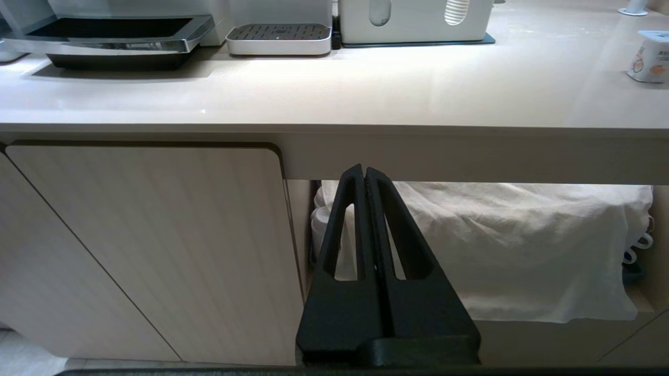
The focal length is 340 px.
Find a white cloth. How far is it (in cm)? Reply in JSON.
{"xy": [512, 245], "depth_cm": 75.7}
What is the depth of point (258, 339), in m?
0.914
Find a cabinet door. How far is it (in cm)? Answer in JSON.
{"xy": [146, 250], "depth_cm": 64.6}
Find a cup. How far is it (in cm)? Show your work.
Position in the image: (648, 61)
Opposite edges: (647, 82), (649, 30)
Span in pixels = sqrt((649 - 647)^2 + (82 - 30)^2) = 52 px
True span: about 7.6 cm
Distance = focal length * true span / span in pixels = 340 * 7.6 / 52 = 49.7 cm
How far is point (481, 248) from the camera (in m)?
0.767
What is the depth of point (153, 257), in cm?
66.2
